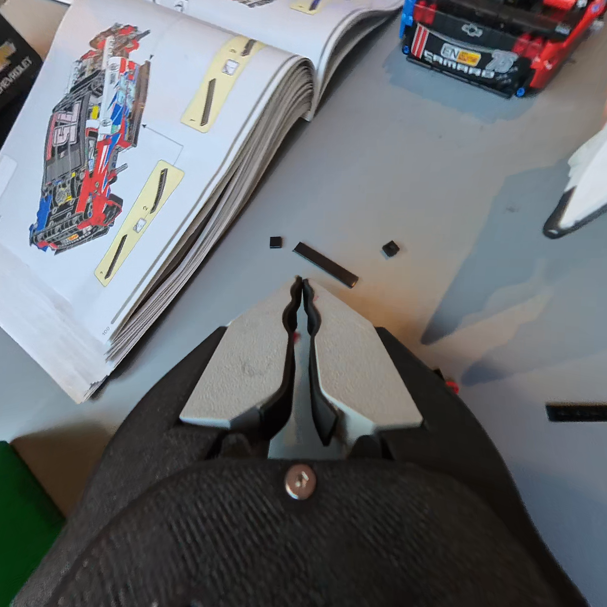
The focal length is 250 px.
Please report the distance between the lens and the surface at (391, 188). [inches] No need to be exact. 7 in
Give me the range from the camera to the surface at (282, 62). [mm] 158 mm
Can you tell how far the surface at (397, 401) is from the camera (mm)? 69 mm
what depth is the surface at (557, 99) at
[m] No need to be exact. 0.19 m
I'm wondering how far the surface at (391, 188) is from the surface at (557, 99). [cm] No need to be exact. 14 cm
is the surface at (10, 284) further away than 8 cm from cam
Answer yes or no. Yes
